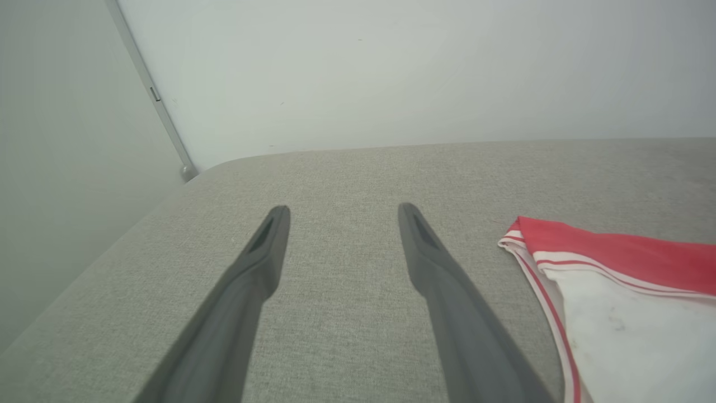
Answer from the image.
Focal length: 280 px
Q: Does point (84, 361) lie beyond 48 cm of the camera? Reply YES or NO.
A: NO.
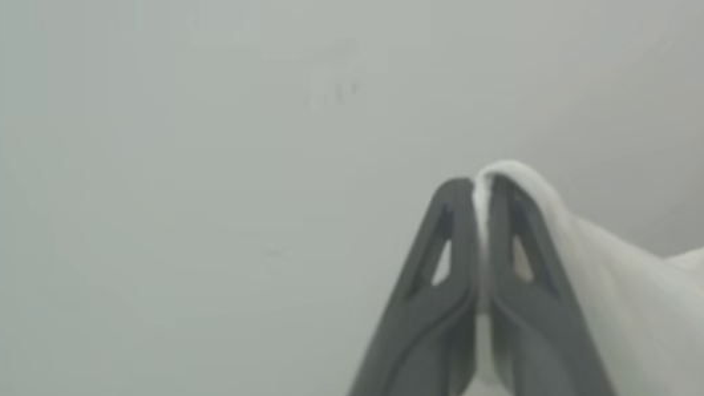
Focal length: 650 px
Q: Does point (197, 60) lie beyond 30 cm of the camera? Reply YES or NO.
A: YES.
